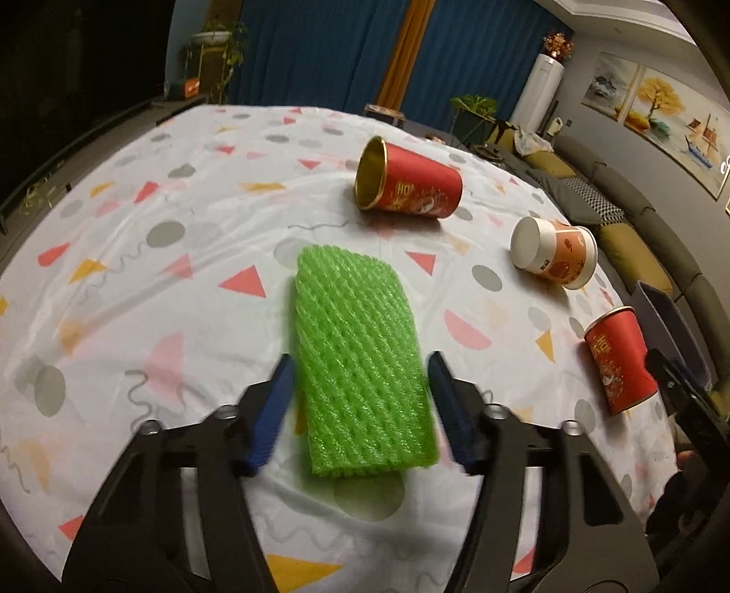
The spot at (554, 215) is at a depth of 426 millimeters.
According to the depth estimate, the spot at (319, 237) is 194 millimeters from the camera.
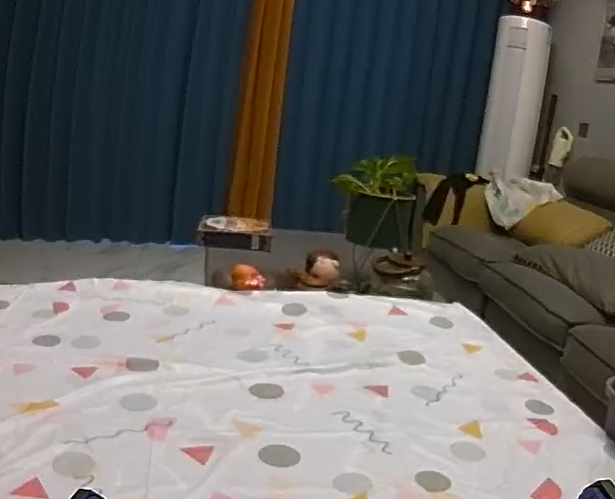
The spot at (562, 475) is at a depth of 409 millimeters.
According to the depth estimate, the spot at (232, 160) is 3310 millimeters from the camera.
